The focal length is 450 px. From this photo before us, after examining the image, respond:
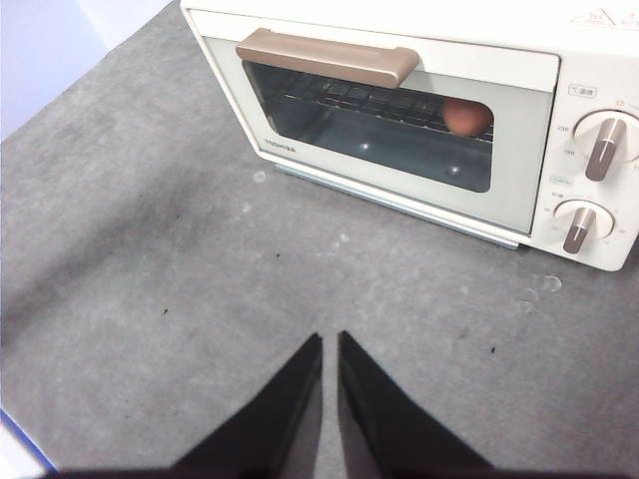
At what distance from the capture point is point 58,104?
740 millimetres

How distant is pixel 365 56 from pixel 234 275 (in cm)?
25.5

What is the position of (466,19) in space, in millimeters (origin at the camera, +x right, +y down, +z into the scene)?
(78, -123, 255)

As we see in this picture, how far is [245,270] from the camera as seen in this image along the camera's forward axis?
45.0cm

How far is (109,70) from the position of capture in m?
0.766

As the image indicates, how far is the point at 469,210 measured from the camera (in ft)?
1.225

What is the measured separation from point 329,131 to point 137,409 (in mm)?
336

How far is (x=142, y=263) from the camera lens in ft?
1.605

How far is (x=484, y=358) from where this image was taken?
345 millimetres

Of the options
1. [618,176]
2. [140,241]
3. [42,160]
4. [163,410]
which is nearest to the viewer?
[618,176]

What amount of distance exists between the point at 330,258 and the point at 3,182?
525 mm

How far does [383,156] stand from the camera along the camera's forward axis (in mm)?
464

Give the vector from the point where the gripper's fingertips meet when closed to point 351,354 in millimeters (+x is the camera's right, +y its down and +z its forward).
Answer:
(5, -2, -18)

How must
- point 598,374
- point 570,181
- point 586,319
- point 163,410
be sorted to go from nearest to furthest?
1. point 570,181
2. point 598,374
3. point 586,319
4. point 163,410

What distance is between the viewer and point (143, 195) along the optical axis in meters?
0.556

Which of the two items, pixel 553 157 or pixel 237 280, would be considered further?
pixel 237 280

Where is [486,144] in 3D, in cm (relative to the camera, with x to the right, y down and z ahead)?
(11.1, -6.5, 31.4)

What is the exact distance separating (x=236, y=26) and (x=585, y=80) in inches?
9.95

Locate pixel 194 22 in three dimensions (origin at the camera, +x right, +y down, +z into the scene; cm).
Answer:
(-11.2, -18.1, 38.0)

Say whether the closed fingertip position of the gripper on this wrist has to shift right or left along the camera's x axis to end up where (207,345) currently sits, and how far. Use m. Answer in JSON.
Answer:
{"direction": "left", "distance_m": 0.110}

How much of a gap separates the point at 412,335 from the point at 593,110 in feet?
0.685

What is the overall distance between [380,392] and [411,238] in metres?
0.347

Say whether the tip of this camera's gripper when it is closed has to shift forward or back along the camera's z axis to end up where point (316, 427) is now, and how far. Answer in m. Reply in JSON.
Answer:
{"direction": "back", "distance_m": 0.022}

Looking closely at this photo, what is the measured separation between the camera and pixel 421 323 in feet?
1.225

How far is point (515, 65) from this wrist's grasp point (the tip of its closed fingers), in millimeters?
202

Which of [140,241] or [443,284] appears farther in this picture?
[140,241]

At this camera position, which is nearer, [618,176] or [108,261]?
[618,176]
